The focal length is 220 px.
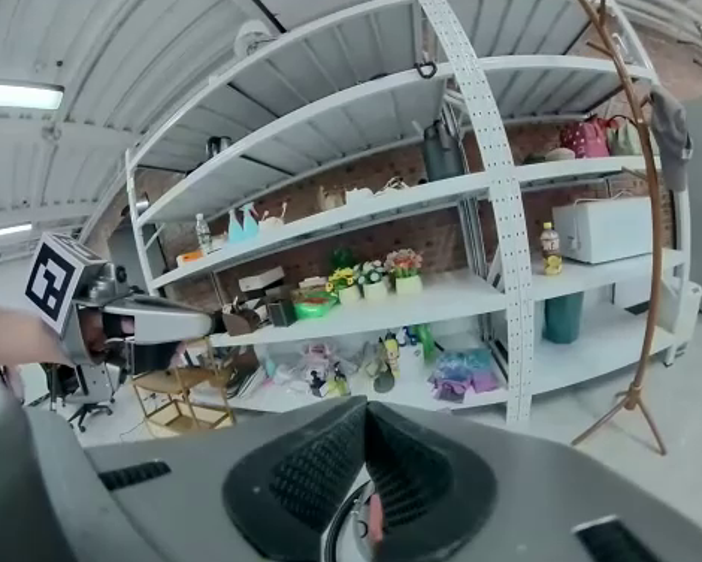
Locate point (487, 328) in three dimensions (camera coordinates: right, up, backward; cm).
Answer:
(84.7, -29.0, -124.0)

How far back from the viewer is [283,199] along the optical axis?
1.553 m

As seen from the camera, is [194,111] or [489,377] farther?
[194,111]

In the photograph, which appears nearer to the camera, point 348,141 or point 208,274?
point 348,141

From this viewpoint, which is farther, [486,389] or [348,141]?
[348,141]

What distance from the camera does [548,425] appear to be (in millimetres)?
652

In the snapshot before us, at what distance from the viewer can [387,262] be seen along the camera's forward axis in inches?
45.28

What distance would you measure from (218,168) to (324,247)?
809 millimetres

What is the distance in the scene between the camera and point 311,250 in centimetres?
158.2

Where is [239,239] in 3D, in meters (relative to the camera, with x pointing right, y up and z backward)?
(-0.536, 0.199, -1.038)

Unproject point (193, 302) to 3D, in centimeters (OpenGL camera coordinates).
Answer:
(-159.7, -20.5, -205.9)

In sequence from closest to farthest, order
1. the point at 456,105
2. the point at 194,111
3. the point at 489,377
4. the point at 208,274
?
the point at 456,105 < the point at 489,377 < the point at 194,111 < the point at 208,274

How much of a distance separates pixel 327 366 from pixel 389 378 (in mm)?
353

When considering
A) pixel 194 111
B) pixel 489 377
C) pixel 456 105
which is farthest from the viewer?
pixel 194 111

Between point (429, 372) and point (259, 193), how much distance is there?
5.176 feet

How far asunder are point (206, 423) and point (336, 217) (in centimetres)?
138.9

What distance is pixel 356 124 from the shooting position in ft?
3.033

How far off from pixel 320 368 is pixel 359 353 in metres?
0.323

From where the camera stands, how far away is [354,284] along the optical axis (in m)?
1.153

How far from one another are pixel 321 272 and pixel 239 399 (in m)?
0.992

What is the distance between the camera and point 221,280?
1867 mm

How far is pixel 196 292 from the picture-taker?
78.98 inches

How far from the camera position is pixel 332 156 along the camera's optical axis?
1277mm
